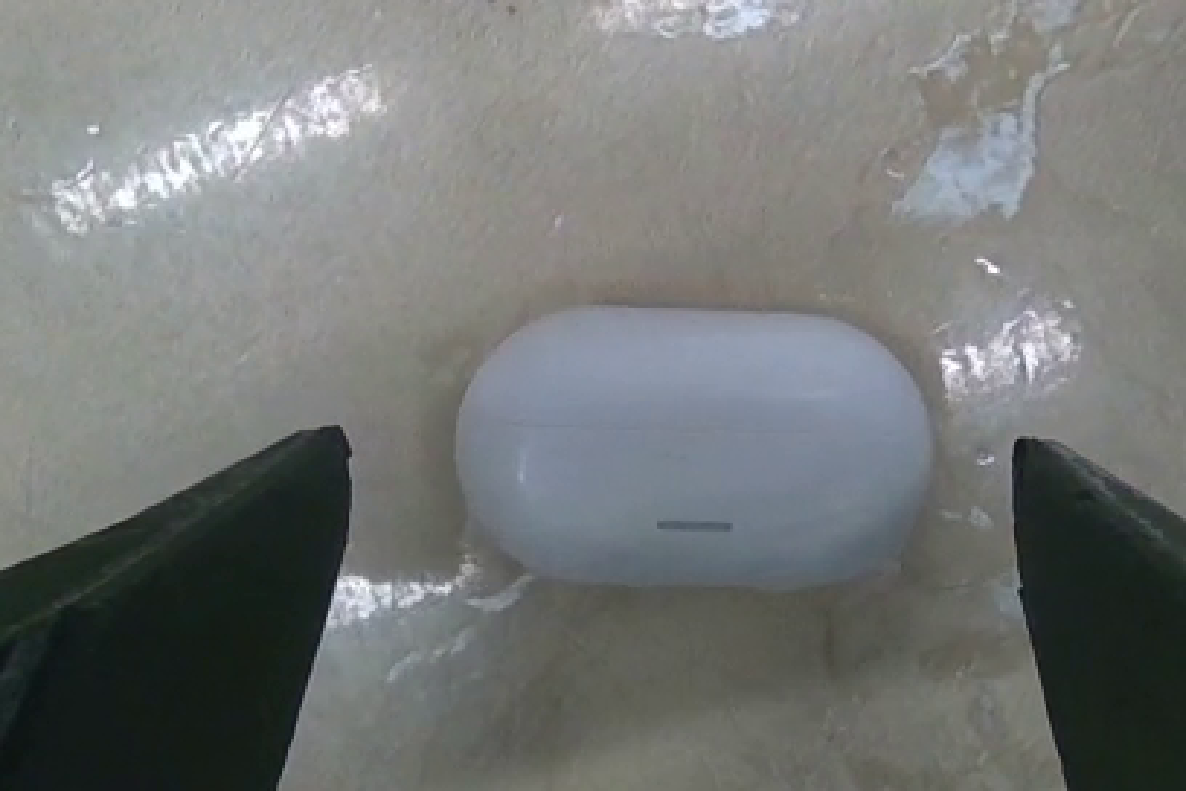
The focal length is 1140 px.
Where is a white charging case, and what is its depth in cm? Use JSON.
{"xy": [640, 449], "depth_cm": 15.5}
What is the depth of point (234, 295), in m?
0.17
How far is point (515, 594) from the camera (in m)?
0.18
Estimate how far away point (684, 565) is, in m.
0.16
